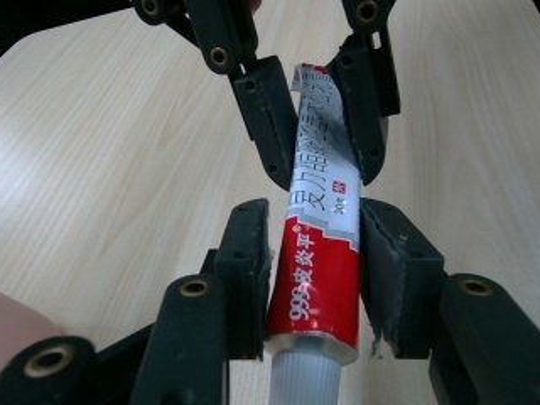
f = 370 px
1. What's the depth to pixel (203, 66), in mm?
Around 308 mm.
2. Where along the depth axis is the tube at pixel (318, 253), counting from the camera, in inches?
Around 3.2 in.
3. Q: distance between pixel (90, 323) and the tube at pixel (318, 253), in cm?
Around 14.6 cm.
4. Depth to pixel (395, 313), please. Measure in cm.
Around 7.1 cm.
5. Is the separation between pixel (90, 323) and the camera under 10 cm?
No.
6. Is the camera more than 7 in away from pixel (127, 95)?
Yes.
